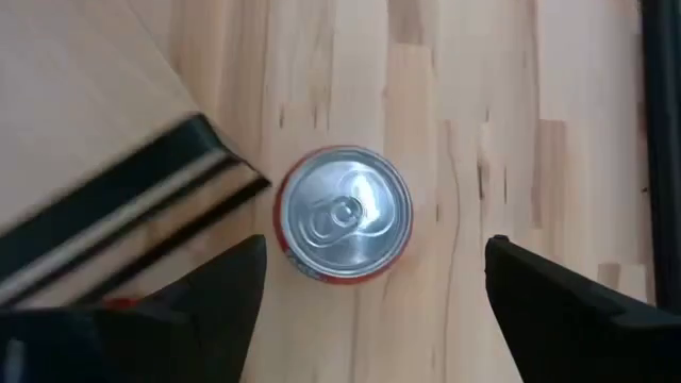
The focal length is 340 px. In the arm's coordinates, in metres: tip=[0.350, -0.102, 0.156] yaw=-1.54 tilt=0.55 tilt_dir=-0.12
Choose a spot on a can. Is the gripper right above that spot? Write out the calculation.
Can: at (344, 214)
Where the gripper would land: (364, 253)
Gap right in the image ≈ -0.009 m
Gap up in the image ≈ 0.015 m
Image right, in the arm's axes = (cos(yaw), sin(yaw)) = (cos(-1.54), sin(-1.54)) = (0.031, -1.000)
Image up, in the arm's axes = (-sin(yaw), cos(yaw)) = (1.000, 0.031)
Move = gap right * image right + gap up * image up = -0.009 * (0.031, -1.000) + 0.015 * (1.000, 0.031) = (0.015, 0.009) m
New position = tip + move = (0.350, -0.102) + (0.015, 0.009) = (0.365, -0.093) m
Length of the move = sqrt(0.015^2 + 0.009^2) = 0.017 m
Lined up (within 0.02 m)? 0.017 < 0.02, so yes
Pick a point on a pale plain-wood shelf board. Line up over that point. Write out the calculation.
Pale plain-wood shelf board: at (483, 88)
Where the gripper would land: (364, 253)
Gap right in the image ≈ 0.114 m
Gap up in the image ≈ 0.134 m
Image right, in the arm's axes = (cos(yaw), sin(yaw)) = (cos(-1.54), sin(-1.54)) = (0.031, -1.000)
Image up, in the arm's axes = (-sin(yaw), cos(yaw)) = (1.000, 0.031)
Move = gap right * image right + gap up * image up = 0.114 * (0.031, -1.000) + 0.134 * (1.000, 0.031) = (0.138, -0.110) m
New position = tip + move = (0.350, -0.102) + (0.138, -0.110) = (0.488, -0.212) m
Length of the move = sqrt(0.138^2 + (-0.110)^2) = 0.176 m
Lined up before the move (within 0.02 m)? 0.176 >= 0.02, so no
